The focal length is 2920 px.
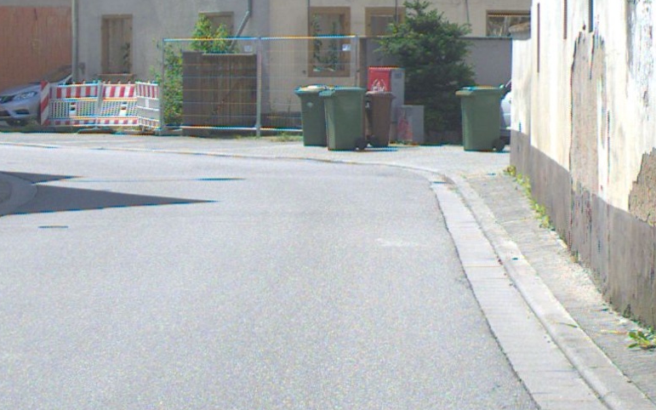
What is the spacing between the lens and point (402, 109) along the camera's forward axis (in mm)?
51534

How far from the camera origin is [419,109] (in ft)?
173

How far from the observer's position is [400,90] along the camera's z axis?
2025 inches

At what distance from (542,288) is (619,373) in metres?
5.56

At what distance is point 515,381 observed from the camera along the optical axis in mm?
14243

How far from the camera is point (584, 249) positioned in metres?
22.7

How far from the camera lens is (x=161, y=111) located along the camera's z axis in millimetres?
62809

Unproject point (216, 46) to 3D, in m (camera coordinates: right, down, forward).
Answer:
(-2.27, -3.22, 59.30)

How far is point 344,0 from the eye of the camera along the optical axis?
199 feet

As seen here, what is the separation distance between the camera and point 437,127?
172ft

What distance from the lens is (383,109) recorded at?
50.2 metres

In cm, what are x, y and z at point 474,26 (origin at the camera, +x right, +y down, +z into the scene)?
(270, -326, 5354)

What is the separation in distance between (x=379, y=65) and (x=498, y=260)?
38839mm

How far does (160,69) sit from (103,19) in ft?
8.94

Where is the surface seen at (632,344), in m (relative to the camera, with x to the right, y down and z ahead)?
(1.60, 0.73, 15.36)
